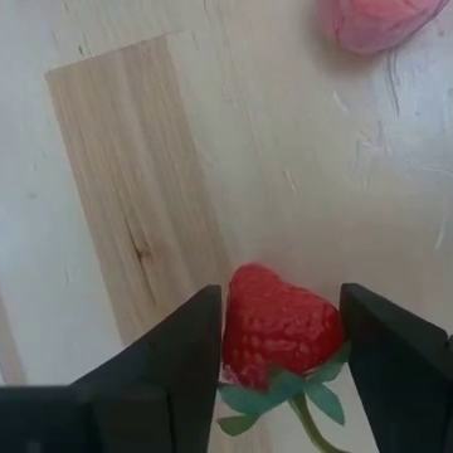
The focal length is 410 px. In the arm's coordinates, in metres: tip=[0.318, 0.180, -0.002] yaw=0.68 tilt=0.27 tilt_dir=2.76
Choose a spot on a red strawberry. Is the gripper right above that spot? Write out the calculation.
Red strawberry: at (278, 334)
Spot straight below the gripper: (283, 298)
Gap right in the image ≈ -0.001 m
Gap up in the image ≈ -0.004 m
Image right, in the arm's axes = (cos(yaw), sin(yaw)) = (cos(0.68), sin(0.68)) = (0.778, 0.629)
Image up, in the arm's axes = (-sin(yaw), cos(yaw)) = (-0.629, 0.778)
Move = gap right × image right + gap up × image up = -0.001 × (0.778, 0.629) + (-0.004) × (-0.629, 0.778) = (0.002, -0.004) m
Goal = tip + move = (0.318, 0.180) + (0.002, -0.004) = (0.320, 0.176) m
Length of the move = √(0.002² + (-0.004)²) = 0.004 m
Lined up (within 0.02 m)? 0.004 < 0.02, so yes
